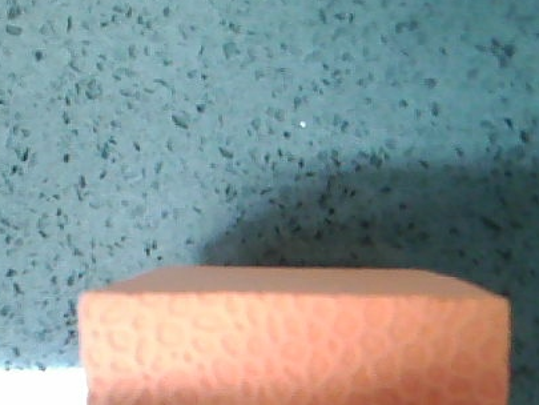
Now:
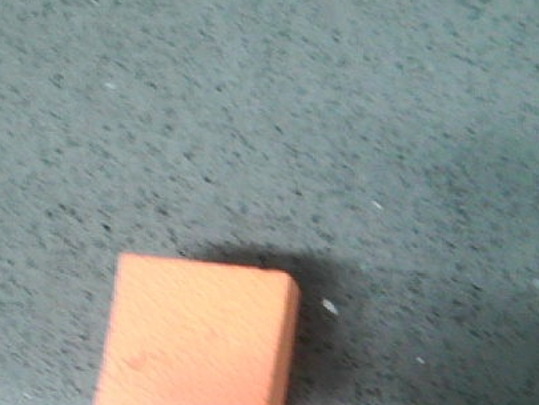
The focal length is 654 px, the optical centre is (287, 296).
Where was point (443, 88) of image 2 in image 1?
out of view
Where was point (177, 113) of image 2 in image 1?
out of view
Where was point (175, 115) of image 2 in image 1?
out of view
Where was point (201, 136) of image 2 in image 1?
out of view
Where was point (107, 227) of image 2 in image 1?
out of view
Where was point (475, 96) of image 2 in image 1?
out of view
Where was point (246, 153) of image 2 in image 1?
out of view
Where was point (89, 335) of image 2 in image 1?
out of view
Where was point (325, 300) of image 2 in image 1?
out of view
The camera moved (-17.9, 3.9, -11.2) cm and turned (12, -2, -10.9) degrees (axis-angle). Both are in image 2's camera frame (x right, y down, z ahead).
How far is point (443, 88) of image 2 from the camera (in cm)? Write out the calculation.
Match in image 1: out of view, so can't triangulate
Estimated depth ~ 28.9 cm
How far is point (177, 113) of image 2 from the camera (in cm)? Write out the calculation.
Match in image 1: out of view, so can't triangulate
Estimated depth ~ 29.7 cm
